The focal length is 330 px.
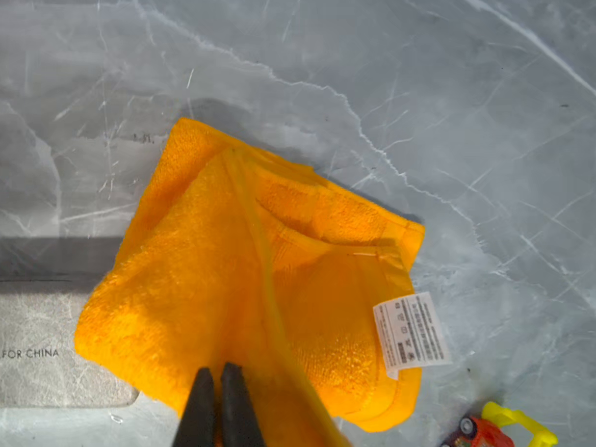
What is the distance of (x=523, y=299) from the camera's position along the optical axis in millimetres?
272

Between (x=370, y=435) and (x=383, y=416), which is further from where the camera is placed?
(x=370, y=435)

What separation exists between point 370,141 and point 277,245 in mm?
88

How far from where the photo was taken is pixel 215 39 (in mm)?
196

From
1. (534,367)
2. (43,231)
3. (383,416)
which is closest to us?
(43,231)

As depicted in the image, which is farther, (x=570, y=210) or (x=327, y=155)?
(x=570, y=210)

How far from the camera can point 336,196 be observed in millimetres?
225

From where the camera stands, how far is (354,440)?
0.850ft

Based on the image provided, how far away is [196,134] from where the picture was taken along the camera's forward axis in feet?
0.632

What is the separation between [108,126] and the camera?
0.613 ft

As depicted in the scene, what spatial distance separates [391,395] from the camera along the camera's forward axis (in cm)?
21.9

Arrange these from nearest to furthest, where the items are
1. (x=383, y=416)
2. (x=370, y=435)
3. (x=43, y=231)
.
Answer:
(x=43, y=231) → (x=383, y=416) → (x=370, y=435)

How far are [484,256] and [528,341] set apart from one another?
65 millimetres

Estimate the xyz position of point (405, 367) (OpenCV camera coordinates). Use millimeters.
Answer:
(55, 72, 206)

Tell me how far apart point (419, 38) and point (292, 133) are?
9.8cm

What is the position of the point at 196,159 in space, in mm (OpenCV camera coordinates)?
(-62, -37, 190)

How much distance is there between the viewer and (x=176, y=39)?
0.623 ft

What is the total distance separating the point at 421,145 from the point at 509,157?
2.32 inches

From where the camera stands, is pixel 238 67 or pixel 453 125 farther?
pixel 453 125

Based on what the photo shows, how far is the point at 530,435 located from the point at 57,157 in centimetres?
36.5

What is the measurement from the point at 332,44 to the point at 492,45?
0.103 meters

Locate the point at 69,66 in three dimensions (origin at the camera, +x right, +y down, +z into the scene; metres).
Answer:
(-0.143, -0.093, 0.176)

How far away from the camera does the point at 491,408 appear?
27.3 centimetres
